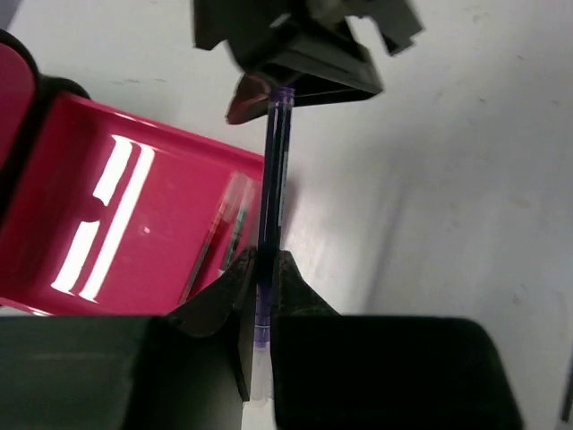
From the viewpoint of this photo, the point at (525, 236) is 0.279 meters away.
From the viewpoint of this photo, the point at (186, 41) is 0.398 meters away.
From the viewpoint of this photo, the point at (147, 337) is 0.037 meters away.
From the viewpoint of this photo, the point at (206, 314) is 0.080 meters away.
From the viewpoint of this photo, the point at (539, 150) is 0.290 meters away.
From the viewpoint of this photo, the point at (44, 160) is 0.287 meters away.
